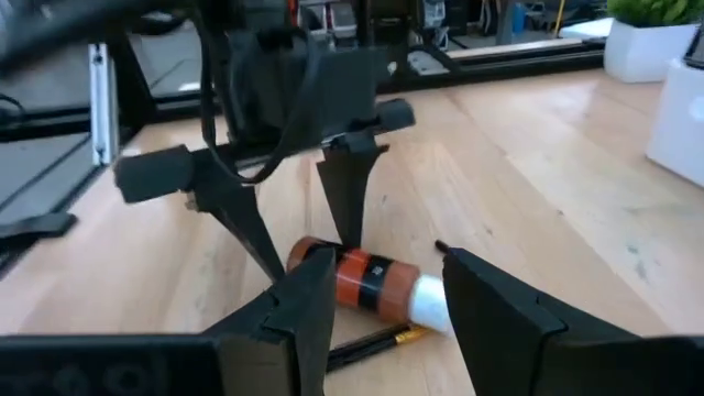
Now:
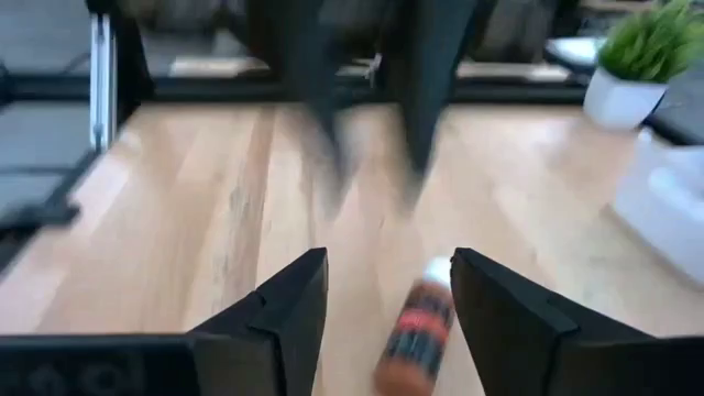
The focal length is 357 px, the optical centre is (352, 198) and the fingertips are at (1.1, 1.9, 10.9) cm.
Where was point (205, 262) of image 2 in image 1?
[193, 257]
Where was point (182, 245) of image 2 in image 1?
[171, 245]
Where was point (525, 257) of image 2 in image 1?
[549, 218]
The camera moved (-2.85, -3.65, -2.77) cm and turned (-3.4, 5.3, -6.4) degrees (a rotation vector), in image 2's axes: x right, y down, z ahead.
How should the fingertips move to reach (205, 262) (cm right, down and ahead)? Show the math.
Match in image 1: (193, 257)
Lens distortion: small
Without the rotation = (193, 257) rotated by (3.4, -5.3, 6.4) degrees = (148, 217)
Parallax in x = 148 - 205 = -57 px
Pixels from centre = 148 - 352 = -204 px
Depth = (focal length × move right - pixels from centre × move ahead) / parallax = (357 × (-2.85) - (-204) × (-2.77)) / (-57) = (-1017.45 - 565.08) / (-57) = -1582.53 / (-57) = 27.8 cm
Right of the camera = (x - centre x) × depth / focal length = (205 - 352) × 27.8 / 357 = -11.4 cm
Down from the camera = (y - centre y) × depth / focal length = (262 - 198) × 27.8 / 357 = 5.0 cm
From the fingertips = (right, down, depth) - fingertips = (-11.4, 5.0, 27.8) - (1.1, 1.9, 10.9) = (-12.5, 3.1, 16.9) cm
Would the fingertips close on that exact spot? no
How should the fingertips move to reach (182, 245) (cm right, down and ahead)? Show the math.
Match in image 1: (171, 245)
Lens distortion: small
Without the rotation = (171, 245) rotated by (3.4, -5.3, 6.4) degrees = (125, 202)
Parallax in x = 125 - 182 = -57 px
Pixels from centre = 125 - 352 = -227 px
Depth = (focal length × move right - pixels from centre × move ahead) / parallax = (357 × (-2.85) - (-227) × (-2.77)) / (-57) = (-1017.45 - 628.79) / (-57) = -1646.24 / (-57) = 28.9 cm
Right of the camera ≈ -13.9 cm
Down from the camera ≈ 3.9 cm
From the fingertips = (right, down, depth) - fingertips = (-13.9, 3.9, 28.9) - (1.1, 1.9, 10.9) = (-15.0, 2.0, 18.0) cm
Would the fingertips close on that exact spot? no
